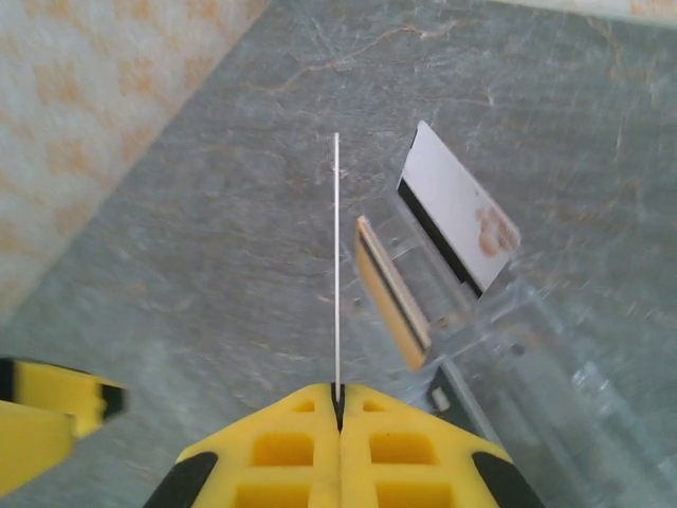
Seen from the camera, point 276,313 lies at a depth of 342 mm.
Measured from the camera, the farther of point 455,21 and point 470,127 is point 455,21.
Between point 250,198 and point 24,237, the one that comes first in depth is point 250,198.
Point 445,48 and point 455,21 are 34 mm apart.
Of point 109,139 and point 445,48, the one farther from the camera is point 109,139.
